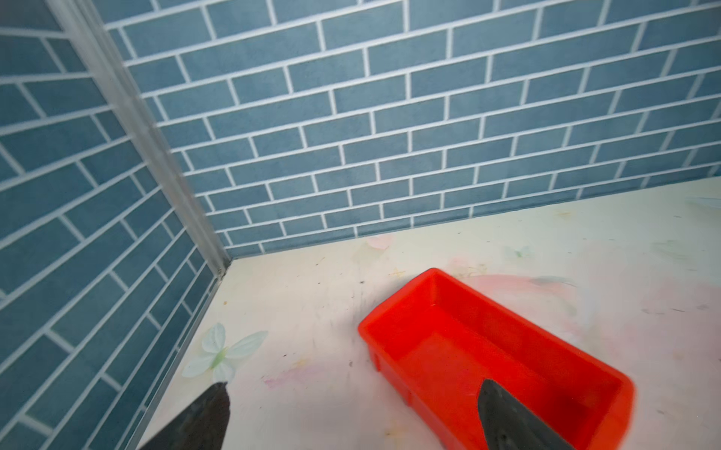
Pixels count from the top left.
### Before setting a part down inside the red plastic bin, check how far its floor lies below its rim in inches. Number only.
2.3

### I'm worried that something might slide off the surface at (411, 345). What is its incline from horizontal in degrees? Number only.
5

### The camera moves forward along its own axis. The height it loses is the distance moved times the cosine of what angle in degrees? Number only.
59

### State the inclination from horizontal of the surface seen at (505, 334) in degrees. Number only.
86

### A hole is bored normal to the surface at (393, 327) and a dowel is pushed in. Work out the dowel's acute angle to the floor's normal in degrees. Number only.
87

